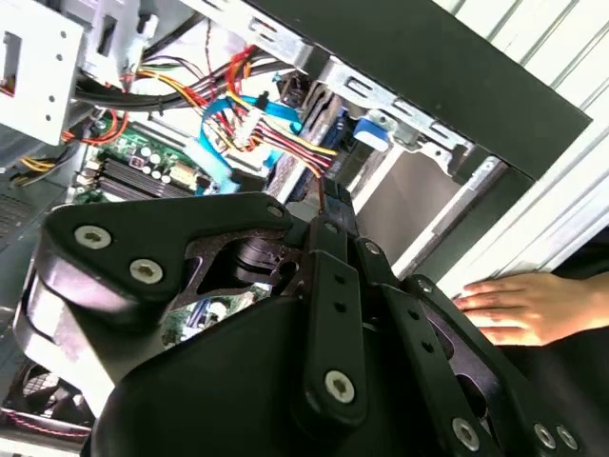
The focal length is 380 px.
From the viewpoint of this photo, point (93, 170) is 330 millimeters away.
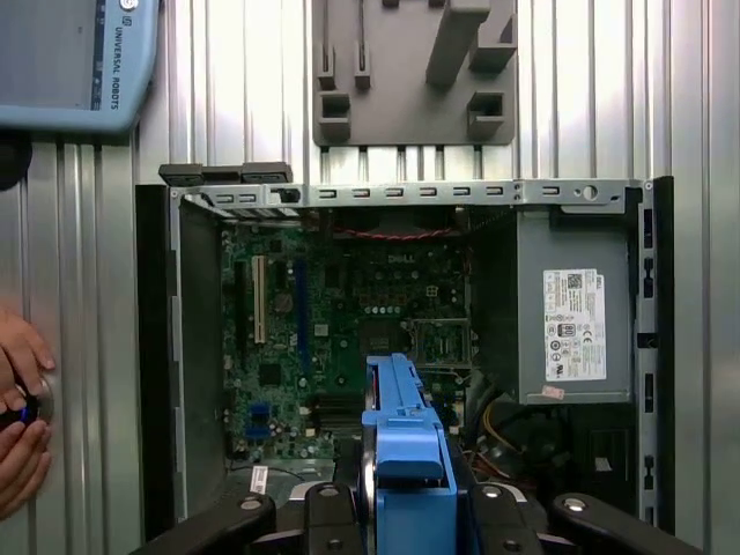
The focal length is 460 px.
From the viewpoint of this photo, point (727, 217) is 477 millimeters away.
